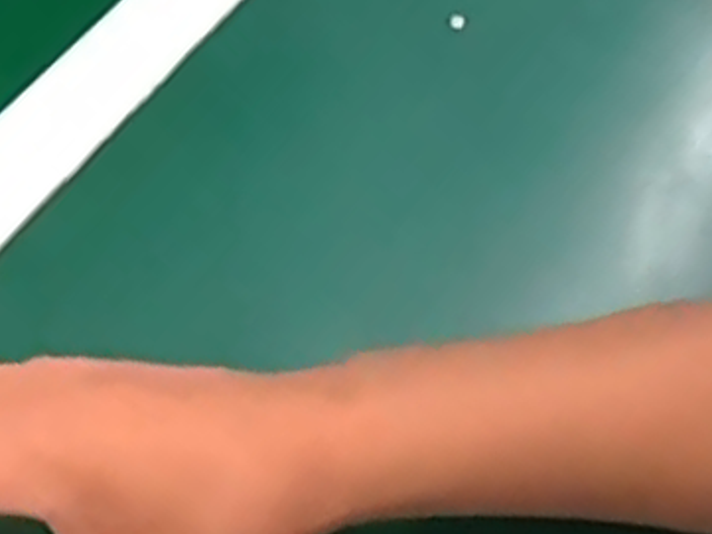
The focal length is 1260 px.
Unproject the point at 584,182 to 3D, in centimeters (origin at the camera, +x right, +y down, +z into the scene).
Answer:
(9.4, -3.5, 51.5)

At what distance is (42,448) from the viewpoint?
29.8 centimetres

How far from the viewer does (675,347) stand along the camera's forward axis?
361 millimetres

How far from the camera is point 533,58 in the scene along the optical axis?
1.735 ft

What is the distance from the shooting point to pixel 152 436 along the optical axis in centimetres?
31.4

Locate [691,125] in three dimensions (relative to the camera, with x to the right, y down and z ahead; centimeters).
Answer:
(13.7, -5.8, 51.4)

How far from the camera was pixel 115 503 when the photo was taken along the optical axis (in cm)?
30.4

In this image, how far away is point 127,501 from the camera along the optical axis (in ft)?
1.00

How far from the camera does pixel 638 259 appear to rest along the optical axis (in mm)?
508

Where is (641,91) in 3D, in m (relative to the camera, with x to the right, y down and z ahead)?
(0.118, -0.073, 0.520)

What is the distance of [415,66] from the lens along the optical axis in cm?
53.7

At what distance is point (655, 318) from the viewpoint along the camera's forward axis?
0.37m
